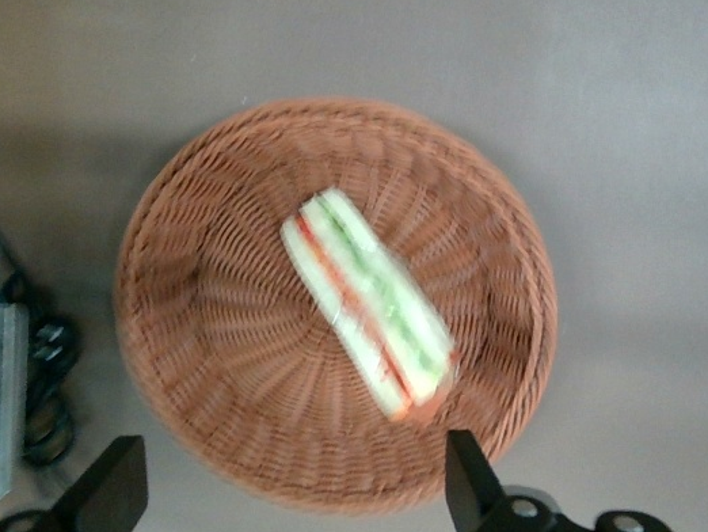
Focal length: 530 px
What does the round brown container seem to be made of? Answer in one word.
Wicker
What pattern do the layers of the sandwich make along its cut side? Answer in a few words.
White, red and green stripes
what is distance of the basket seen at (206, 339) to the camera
15.9 inches
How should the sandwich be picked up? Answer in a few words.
Gently, without squashing it
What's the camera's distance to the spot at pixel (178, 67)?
14.5 inches
